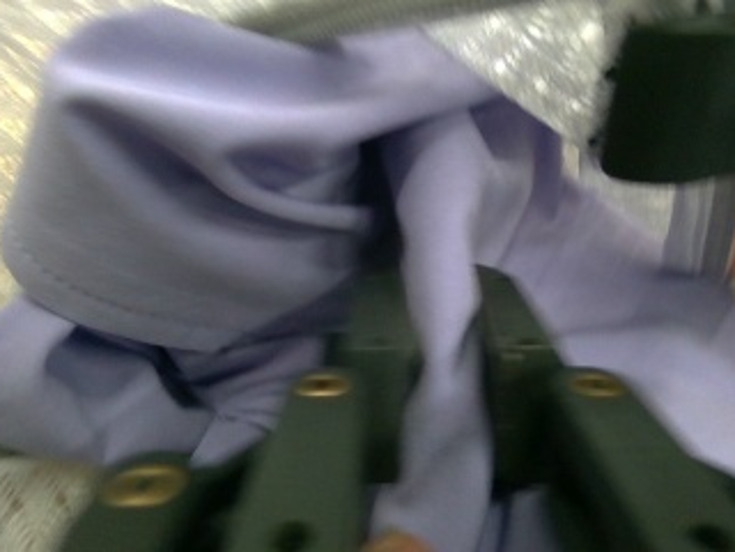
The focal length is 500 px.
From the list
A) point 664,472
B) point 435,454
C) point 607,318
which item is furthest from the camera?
point 607,318

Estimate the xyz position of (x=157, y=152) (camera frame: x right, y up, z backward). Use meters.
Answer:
(-0.036, 0.021, -0.086)

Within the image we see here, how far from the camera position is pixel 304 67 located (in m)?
0.088

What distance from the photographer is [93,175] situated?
8.4 cm

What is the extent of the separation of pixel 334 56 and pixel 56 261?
0.202 ft

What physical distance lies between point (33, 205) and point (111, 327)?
0.025 metres

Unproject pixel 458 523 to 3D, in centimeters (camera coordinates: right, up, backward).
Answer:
(1.3, -3.5, -7.0)

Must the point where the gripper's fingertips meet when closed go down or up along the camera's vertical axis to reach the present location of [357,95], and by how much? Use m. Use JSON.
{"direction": "up", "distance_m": 0.039}

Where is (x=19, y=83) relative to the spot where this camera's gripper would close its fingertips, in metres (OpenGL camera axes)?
(-0.139, 0.077, -0.070)

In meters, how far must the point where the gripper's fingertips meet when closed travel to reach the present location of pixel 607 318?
0.047

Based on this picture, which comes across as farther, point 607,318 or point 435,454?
point 607,318

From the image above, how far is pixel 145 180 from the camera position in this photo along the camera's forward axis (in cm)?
8.6

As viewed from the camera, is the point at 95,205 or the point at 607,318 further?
the point at 607,318

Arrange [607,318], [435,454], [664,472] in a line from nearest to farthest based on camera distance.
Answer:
[664,472] → [435,454] → [607,318]

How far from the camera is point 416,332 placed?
0.080m

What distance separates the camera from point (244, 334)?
0.329 feet

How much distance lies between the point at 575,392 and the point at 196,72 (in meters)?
0.079

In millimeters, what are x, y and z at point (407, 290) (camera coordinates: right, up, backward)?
(7, -3, -87)

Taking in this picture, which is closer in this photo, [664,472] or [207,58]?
[664,472]

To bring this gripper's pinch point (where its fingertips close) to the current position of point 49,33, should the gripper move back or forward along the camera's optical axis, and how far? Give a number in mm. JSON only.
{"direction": "forward", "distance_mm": 93}

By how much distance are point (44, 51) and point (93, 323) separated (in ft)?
0.534

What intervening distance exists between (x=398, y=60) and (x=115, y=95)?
0.047 meters

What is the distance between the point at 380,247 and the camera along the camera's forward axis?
0.330ft

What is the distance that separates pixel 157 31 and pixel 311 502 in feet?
0.260

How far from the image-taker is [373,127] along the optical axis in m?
0.089

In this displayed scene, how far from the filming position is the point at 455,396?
0.075 metres

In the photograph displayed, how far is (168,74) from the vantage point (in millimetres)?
85
